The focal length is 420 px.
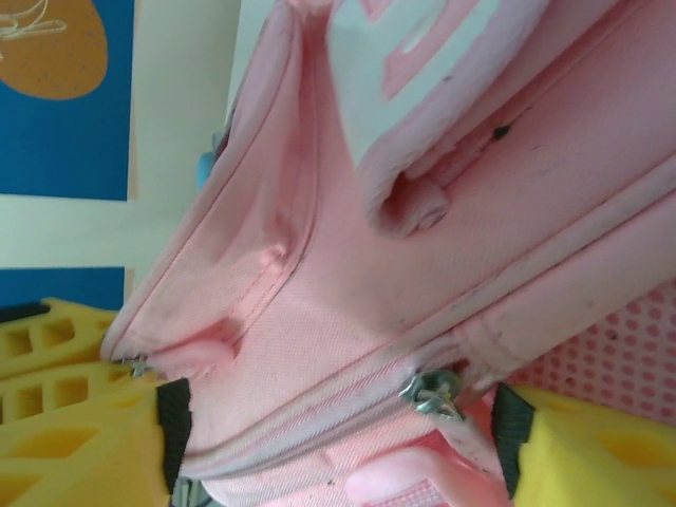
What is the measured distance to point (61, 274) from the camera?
682 millimetres

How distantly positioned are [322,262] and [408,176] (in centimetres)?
3.4

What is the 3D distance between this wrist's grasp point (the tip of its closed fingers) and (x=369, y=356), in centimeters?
1.3

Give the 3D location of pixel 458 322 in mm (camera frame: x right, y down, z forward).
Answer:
(24, 14, 83)

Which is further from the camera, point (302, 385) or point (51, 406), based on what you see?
point (51, 406)

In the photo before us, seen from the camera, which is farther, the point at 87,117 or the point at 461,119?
the point at 87,117

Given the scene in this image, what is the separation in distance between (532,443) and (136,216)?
28.75 inches

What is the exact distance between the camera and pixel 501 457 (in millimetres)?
89

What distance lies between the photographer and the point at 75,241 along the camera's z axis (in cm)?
66.8

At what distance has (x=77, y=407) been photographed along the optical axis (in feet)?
0.252

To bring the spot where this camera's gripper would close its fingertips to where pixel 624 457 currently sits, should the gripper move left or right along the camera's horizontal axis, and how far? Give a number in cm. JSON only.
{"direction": "right", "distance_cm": 4.7}

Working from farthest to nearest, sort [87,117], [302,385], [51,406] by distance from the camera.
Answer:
[87,117] → [51,406] → [302,385]

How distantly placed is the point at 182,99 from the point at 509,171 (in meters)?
0.659

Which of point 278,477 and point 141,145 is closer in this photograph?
point 278,477

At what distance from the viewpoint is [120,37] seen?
567mm

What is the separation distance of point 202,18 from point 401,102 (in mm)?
638

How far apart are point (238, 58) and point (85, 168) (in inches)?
11.29

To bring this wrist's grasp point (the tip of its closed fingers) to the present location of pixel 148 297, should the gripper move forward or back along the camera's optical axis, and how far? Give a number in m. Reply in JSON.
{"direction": "forward", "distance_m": 0.025}

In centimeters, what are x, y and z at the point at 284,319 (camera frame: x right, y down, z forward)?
(-1.4, 1.8, 11.3)

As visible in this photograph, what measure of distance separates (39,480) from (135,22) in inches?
26.03

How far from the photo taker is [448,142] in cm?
7.9

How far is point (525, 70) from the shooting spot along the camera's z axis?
0.237ft

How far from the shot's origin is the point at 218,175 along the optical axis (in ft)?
0.346

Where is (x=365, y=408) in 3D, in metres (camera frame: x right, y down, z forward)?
(0.007, 0.034, 0.092)

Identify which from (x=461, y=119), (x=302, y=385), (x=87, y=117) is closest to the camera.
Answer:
(x=461, y=119)

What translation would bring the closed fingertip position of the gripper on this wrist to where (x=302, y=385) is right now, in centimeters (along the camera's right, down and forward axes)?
(-1.0, 0.0, 1.3)

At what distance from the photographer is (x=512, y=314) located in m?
0.079
